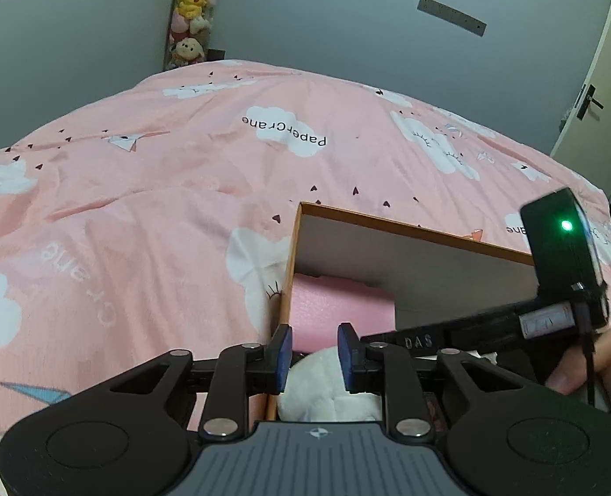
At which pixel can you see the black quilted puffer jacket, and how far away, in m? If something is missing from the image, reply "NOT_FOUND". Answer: NOT_FOUND
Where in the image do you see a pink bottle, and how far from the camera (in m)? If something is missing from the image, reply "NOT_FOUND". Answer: NOT_FOUND
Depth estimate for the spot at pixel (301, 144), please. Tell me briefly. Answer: Maybe 0.58 metres.
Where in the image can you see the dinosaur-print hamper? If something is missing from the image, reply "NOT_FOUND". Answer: NOT_FOUND
